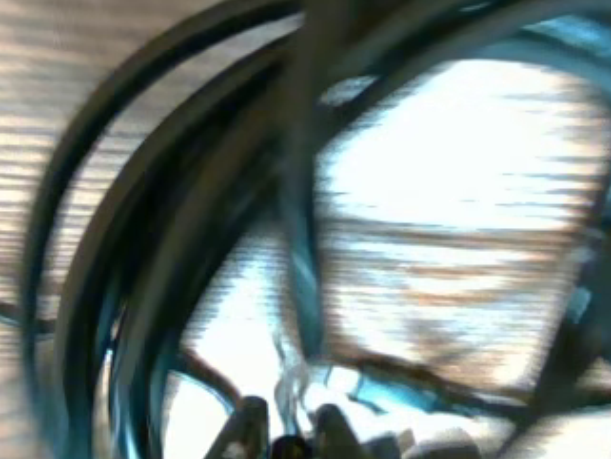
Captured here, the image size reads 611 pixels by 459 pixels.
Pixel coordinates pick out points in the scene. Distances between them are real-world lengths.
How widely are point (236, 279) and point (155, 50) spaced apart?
0.06 metres

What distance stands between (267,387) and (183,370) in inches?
0.94

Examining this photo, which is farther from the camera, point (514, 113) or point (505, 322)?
point (505, 322)

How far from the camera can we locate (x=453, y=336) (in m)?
0.16

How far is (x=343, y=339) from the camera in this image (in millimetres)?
158

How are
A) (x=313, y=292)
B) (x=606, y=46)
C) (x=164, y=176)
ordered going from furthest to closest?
(x=313, y=292)
(x=164, y=176)
(x=606, y=46)

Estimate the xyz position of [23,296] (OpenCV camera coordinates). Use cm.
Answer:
(-6.6, 1.6, 14.4)

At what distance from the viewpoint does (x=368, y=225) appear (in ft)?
0.43

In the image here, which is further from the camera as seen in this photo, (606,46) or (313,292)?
(313,292)

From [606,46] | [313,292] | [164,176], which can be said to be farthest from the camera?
[313,292]

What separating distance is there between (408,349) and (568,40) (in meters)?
0.09

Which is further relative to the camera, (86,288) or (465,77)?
(86,288)

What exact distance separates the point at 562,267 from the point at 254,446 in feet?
0.30

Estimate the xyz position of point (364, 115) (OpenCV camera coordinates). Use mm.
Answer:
(10, -20, 110)

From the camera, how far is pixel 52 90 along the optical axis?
108 millimetres

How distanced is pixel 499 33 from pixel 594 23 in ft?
0.05

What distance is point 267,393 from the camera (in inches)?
6.95

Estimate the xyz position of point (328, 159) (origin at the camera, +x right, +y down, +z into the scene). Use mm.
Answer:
(4, -13, 117)

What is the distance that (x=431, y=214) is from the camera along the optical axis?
128mm

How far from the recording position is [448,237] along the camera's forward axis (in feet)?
0.43

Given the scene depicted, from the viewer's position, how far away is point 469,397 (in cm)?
17.6

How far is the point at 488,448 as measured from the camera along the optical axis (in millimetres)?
195
